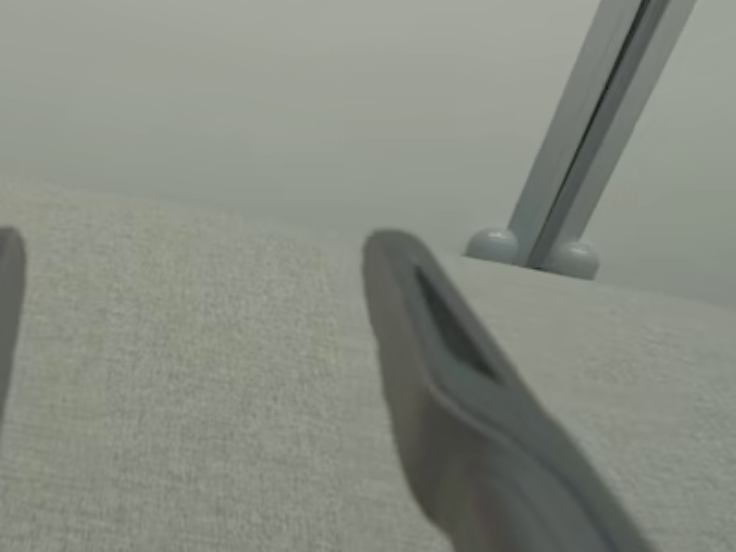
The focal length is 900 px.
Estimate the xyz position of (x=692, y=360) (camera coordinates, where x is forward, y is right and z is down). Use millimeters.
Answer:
(428, 141, 36)

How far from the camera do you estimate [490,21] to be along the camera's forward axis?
676 millimetres

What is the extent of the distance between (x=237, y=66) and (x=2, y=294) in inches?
24.12

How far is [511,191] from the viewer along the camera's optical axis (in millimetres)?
761

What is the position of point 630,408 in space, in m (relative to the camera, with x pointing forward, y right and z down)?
(0.373, 0.100, 0.050)

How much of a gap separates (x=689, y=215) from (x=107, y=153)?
1.590 ft

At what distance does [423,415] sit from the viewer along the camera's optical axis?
3.35 inches

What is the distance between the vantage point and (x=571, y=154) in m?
0.750

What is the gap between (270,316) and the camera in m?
0.362

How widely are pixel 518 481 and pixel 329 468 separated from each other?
0.224 metres

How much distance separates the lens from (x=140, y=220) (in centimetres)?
41.0

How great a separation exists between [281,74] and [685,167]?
33.6cm

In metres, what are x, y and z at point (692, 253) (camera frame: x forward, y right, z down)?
(0.812, 0.271, -0.021)

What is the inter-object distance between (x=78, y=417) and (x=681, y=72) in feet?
1.919

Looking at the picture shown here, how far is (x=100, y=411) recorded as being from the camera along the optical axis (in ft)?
0.935

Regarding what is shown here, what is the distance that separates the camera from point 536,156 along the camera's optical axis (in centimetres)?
74.5

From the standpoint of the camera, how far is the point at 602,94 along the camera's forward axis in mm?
733
